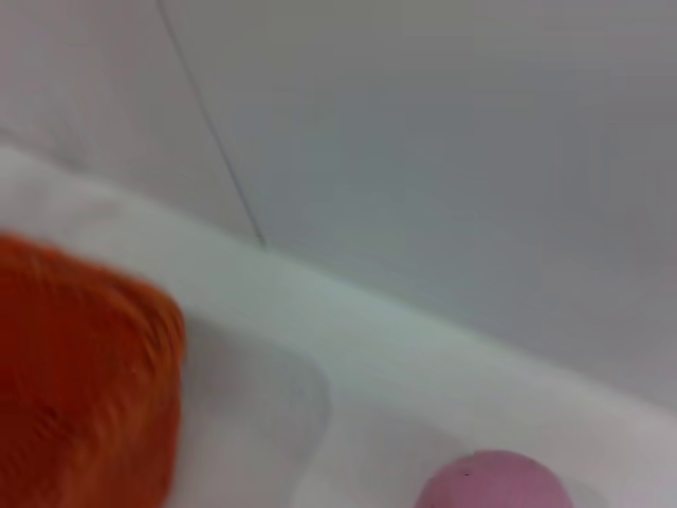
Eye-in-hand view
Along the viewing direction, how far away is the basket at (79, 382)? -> about 30.1 cm
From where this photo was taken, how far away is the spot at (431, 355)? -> about 31.8 cm
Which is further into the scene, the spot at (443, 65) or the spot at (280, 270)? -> the spot at (280, 270)
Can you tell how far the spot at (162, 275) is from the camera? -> about 37.8 cm
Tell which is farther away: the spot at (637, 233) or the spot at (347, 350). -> the spot at (347, 350)
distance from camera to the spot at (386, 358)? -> about 32.0 cm
